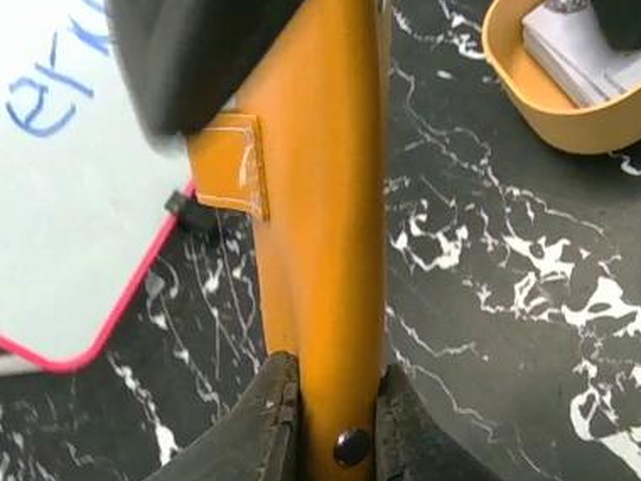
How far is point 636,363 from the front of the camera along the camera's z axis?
0.990ft

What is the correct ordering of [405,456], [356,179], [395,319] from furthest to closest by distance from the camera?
1. [395,319]
2. [356,179]
3. [405,456]

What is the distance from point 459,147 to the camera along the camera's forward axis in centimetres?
40.0

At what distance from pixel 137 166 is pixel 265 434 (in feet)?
1.23

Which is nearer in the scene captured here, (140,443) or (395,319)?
(395,319)

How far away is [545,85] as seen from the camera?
1.234ft

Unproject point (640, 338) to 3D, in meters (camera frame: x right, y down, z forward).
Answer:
(0.138, 0.042, 0.305)

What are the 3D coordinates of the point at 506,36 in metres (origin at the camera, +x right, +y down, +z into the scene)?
(0.098, -0.106, 0.384)

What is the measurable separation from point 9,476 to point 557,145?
0.38 metres

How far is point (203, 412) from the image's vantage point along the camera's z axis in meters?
0.41

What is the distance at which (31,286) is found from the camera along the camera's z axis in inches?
17.08

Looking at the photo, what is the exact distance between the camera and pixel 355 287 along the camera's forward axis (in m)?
0.12

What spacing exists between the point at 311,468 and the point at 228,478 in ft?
0.11

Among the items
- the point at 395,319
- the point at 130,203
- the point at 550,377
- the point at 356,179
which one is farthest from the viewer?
the point at 130,203

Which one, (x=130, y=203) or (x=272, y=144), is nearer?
(x=272, y=144)

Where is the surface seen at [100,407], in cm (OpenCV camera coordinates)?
(-13.4, 10.3, 44.7)

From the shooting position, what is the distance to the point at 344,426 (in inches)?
4.53

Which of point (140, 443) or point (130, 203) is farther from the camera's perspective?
point (130, 203)

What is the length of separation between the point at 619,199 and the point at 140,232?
0.27 metres

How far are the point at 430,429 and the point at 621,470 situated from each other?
221 mm

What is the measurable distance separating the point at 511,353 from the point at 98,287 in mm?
249

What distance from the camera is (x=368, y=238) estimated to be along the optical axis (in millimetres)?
117

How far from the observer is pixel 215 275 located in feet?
1.47
